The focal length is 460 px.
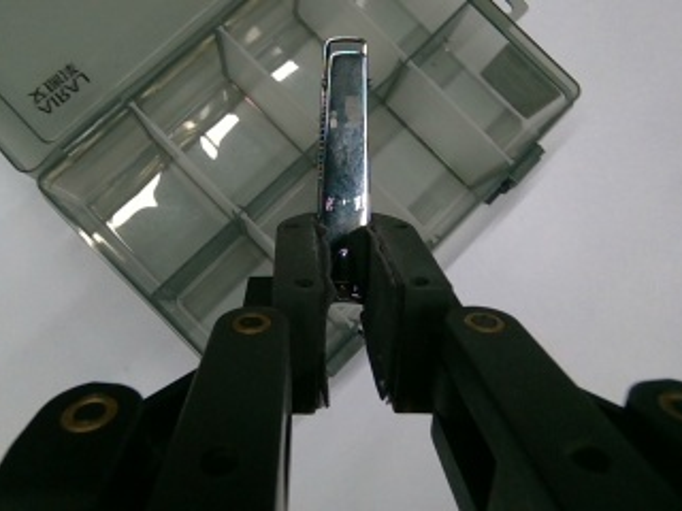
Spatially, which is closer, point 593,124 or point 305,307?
point 305,307

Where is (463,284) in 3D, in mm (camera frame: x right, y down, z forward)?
(60, 14, 234)

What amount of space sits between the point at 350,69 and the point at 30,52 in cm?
17.1

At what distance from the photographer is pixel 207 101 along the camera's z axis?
8.82 inches

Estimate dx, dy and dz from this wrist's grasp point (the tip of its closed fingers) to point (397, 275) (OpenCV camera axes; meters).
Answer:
(0.007, 0.002, -0.027)

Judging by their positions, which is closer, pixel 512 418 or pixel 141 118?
pixel 512 418

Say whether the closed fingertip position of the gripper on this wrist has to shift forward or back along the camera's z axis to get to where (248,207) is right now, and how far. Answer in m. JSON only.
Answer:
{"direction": "forward", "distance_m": 0.109}

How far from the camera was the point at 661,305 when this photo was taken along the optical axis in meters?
0.249

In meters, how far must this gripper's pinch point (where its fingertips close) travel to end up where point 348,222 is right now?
0.011

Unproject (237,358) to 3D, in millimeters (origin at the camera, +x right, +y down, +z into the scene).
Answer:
(-15, 15, 65)

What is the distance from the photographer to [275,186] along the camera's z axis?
0.736 ft

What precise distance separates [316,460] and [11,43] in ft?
0.784

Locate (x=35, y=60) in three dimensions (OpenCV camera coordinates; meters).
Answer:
(-0.140, -0.089, 0.202)

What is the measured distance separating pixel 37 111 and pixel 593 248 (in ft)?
0.907

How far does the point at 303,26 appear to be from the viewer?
23.5cm

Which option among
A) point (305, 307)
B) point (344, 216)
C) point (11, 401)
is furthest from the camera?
point (11, 401)

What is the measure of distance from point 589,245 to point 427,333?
0.662ft

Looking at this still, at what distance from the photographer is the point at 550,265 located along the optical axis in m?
0.242

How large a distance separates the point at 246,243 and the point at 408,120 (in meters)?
0.101

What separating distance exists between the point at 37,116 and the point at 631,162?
0.972ft

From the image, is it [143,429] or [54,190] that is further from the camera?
[54,190]

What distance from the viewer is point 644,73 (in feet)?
0.863

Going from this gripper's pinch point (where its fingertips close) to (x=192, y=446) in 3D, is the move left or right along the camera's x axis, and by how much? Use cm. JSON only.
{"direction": "left", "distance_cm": 2.0}

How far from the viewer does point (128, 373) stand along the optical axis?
0.205 metres

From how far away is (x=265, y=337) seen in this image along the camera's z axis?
0.231 feet

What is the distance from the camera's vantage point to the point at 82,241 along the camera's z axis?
209 millimetres

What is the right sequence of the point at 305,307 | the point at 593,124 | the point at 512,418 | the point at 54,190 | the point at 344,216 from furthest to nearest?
1. the point at 593,124
2. the point at 54,190
3. the point at 344,216
4. the point at 305,307
5. the point at 512,418
